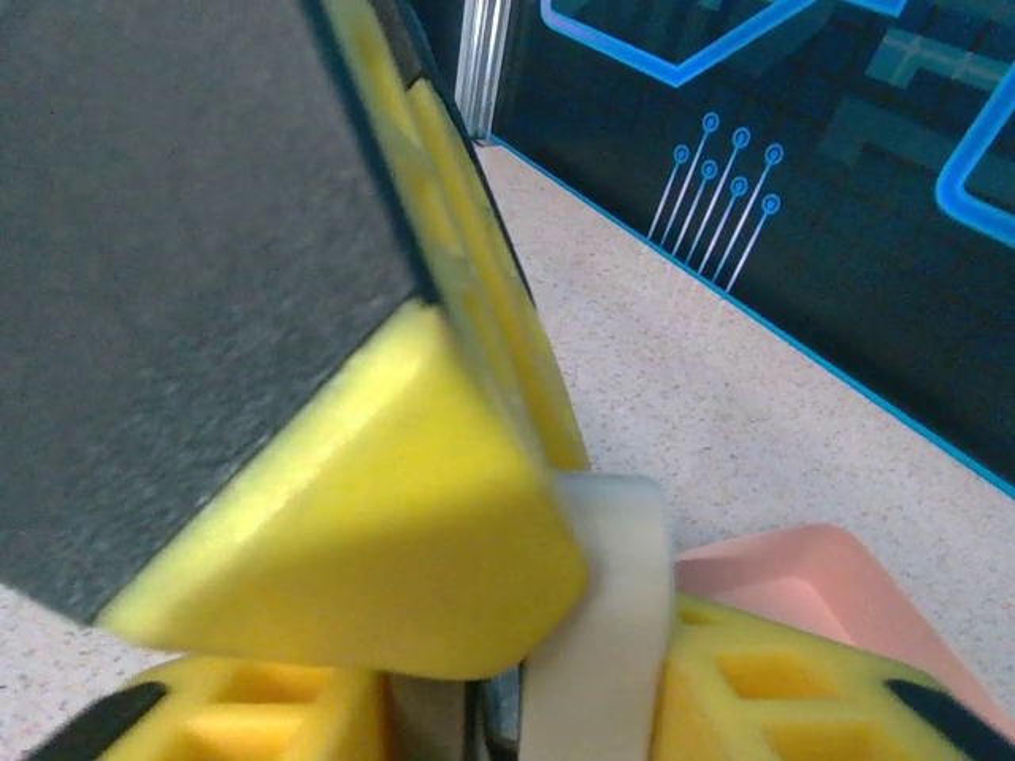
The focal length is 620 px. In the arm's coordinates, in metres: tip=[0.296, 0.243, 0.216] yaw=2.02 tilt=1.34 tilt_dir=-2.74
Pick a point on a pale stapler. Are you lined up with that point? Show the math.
Pale stapler: pixel (609, 633)
Spot straight below the gripper: (519, 617)
Offset right in the image: about 0.004 m
Offset up in the image: about -0.016 m
Image right, in the arm's axes = (cos(yaw), sin(yaw)) = (cos(2.02), sin(2.02)) = (-0.434, 0.901)
Image up, in the arm's axes = (-sin(yaw), cos(yaw)) = (-0.901, -0.434)
Move = offset right * image right + offset up * image up = 0.004 * (-0.434, 0.901) + (-0.016) * (-0.901, -0.434) = (0.013, 0.011) m
Goal = tip + move = (0.296, 0.243) + (0.013, 0.011) = (0.309, 0.254) m
Length of the move = sqrt(0.013^2 + 0.011^2) = 0.017 m
Lined up (within 0.02 m)? 0.017 < 0.02, so yes
